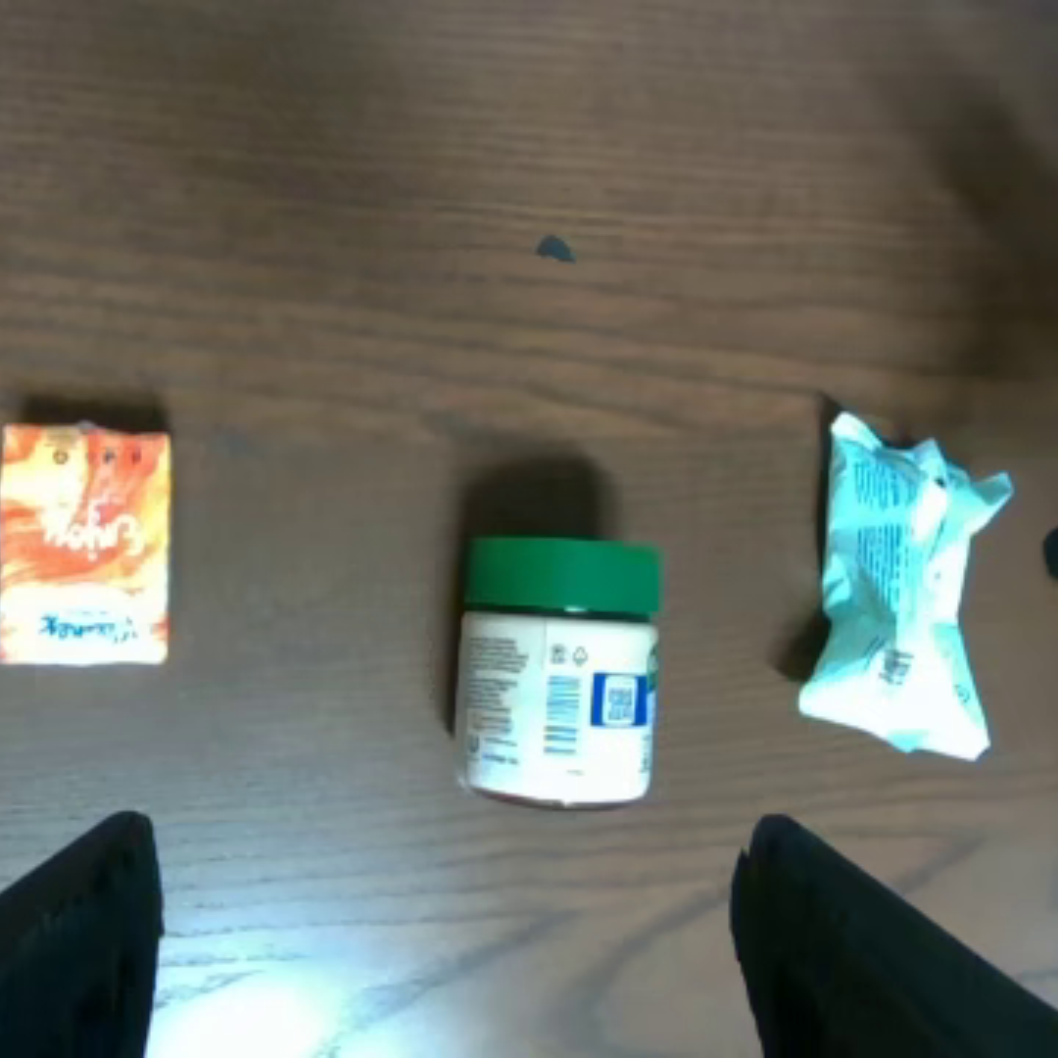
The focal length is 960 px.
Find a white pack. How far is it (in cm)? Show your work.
Location: (909, 509)
Endpoints: (892, 742), (928, 441)
Span in pixels = √((928 - 892)² + (742 - 441)²) = 303 px
True span ≈ 12.4 cm
Distance = focal length × true span / span in pixels = 960 × 12.4 / 303 = 39.3 cm
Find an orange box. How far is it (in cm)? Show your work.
Location: (86, 480)
Endpoints: (78, 661), (85, 423)
Span in pixels = √((85 - 78)² + (661 - 423)²) = 238 px
True span ≈ 7.4 cm
Distance = focal length × true span / span in pixels = 960 × 7.4 / 238 = 29.8 cm
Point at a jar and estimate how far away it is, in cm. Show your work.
Location: (556, 680)
Endpoints: (550, 806), (563, 539)
Span in pixels = √((563 - 550)² + (806 - 539)²) = 267 px
True span ≈ 8.3 cm
Distance = focal length × true span / span in pixels = 960 × 8.3 / 267 = 29.8 cm
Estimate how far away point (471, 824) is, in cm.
35.4
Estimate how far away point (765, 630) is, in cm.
38.9
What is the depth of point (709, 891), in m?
0.377
